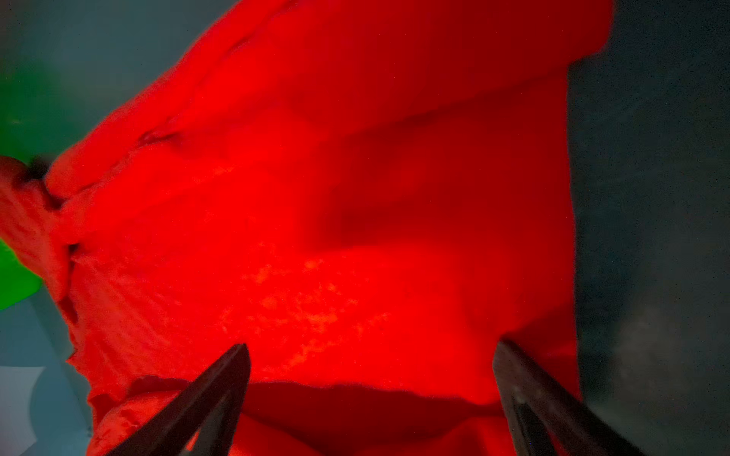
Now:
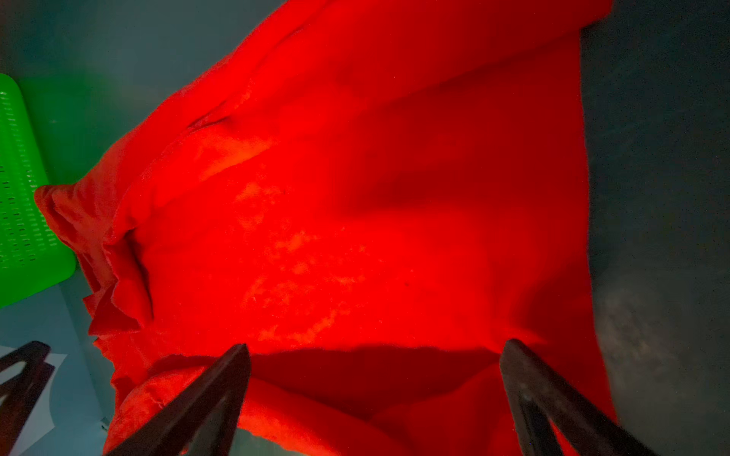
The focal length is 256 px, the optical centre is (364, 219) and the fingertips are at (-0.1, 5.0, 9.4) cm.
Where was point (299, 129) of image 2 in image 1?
[253, 154]
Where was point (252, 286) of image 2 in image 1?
[222, 316]
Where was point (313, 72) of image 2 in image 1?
[261, 91]
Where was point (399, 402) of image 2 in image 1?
[379, 441]
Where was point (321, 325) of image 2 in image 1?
[294, 360]
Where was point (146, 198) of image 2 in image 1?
[97, 215]
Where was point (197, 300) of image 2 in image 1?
[166, 326]
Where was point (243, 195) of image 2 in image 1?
[204, 221]
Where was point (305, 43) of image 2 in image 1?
[247, 57]
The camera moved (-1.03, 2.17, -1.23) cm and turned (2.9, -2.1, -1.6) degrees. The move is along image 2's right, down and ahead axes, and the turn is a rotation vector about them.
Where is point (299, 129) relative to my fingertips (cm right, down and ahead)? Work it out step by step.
In image 1: (253, 154)
Lens distortion: small
Without the rotation = (253, 154) rotated by (-2.9, 2.1, 1.6) degrees = (267, 166)
Parallax in y = 166 - 129 = 37 px
Pixels from centre = 166 - 219 = -53 px
Depth = (focal length · move down - pixels from centre · move ahead) / parallax = (256 · 2.17 - (-53) · (-1.23)) / 37 = (555.52 - 65.19) / 37 = 490.33 / 37 = 13.3 cm
Right of the camera ≈ -3.4 cm
Down from the camera ≈ -4.4 cm
From the fingertips = (right, down, depth) - fingertips = (-3.4, -4.4, 13.3) - (-0.1, 5.0, 9.4) = (-3.3, -9.4, 3.9) cm
Between the fingers? no
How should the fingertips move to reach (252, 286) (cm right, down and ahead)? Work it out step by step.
In image 1: (222, 316)
Lens distortion: small
Without the rotation = (222, 316) rotated by (-2.9, 2.1, 1.6) degrees = (229, 325)
Parallax in y = 325 - 286 = 39 px
Pixels from centre = 325 - 219 = 106 px
Depth = (focal length · move down - pixels from centre · move ahead) / parallax = (256 · 2.17 - 106 · (-1.23)) / 39 = (555.52 - (-130.38)) / 39 = 685.9 / 39 = 17.6 cm
Right of the camera ≈ -7.7 cm
Down from the camera ≈ 4.3 cm
From the fingertips = (right, down, depth) - fingertips = (-7.7, 4.3, 17.6) - (-0.1, 5.0, 9.4) = (-7.6, -0.7, 8.2) cm
Between the fingers? no
